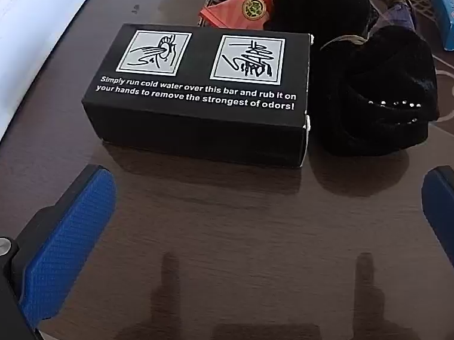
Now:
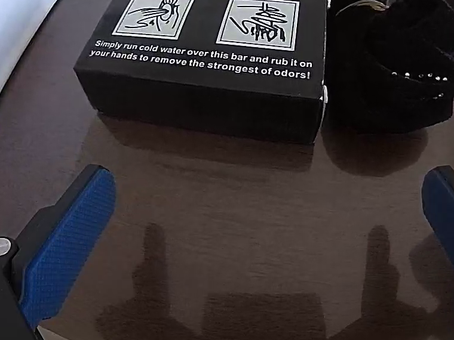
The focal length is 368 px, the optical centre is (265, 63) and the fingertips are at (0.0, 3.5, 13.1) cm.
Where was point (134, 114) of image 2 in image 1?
[137, 143]
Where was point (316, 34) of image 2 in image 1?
[300, 69]
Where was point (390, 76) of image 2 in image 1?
[368, 105]
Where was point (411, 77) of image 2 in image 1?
[386, 105]
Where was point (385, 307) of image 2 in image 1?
[375, 318]
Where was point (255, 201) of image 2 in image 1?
[249, 220]
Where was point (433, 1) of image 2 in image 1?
[409, 36]
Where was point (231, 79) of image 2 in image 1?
[223, 111]
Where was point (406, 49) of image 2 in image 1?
[383, 80]
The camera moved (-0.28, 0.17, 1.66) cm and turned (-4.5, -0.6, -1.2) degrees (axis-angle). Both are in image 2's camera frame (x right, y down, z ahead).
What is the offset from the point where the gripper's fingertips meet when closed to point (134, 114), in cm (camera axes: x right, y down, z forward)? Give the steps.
Match in image 1: (137, 143)
Lens distortion: small
Corrected for the turn = (137, 143) rotated by (4.5, 0.6, 1.2) degrees = (142, 110)
Shift in x = 142 - 134 = 8 px, too small to triangulate
Estimated depth ~ 15.8 cm
Right of the camera ~ -5.9 cm
Down from the camera ~ 2.3 cm
From the fingertips = (right, down, depth) - fingertips = (-5.9, 2.3, 15.8) - (0.0, 3.5, 13.1) = (-5.9, -1.2, 2.7) cm
Between the fingers? no
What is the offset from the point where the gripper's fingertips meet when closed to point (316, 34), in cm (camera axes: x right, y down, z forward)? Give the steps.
Match in image 1: (300, 69)
Lens distortion: small
Corrected for the turn = (300, 69) rotated by (4.5, 0.6, 1.2) degrees = (304, 41)
Shift in x = 304 - 316 = -12 px
Pixels from centre = 304 - 265 = 39 px
Depth = (focal length * move right - pixels from centre * move ahead) / shift = (368 * (-0.28) - 39 * 1.66) / (-12) = (-103.04 - 64.74) / (-12) = -167.78 / (-12) = 14.0 cm
Right of the camera = (x - centre x) * depth / focal length = (316 - 265) * 14.0 / 368 = 1.9 cm
Down from the camera = (y - centre y) * depth / focal length = (34 - 63) * 14.0 / 368 = -1.1 cm
From the fingertips = (right, down, depth) - fingertips = (1.9, -1.1, 14.0) - (0.0, 3.5, 13.1) = (1.9, -4.6, 0.9) cm
Between the fingers? no
